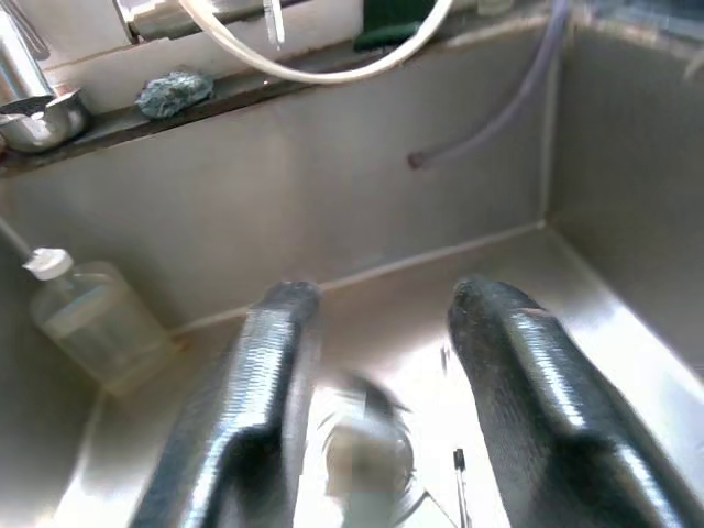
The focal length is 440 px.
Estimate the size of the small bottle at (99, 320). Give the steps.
Real size ≈ 16.6 cm
Edges: (34, 254), (153, 374)
Apparent size = √((153 - 34)² + (374 - 254)²) = 169 px
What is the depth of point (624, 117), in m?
0.33
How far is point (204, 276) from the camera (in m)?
0.47
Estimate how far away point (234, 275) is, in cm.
47.5
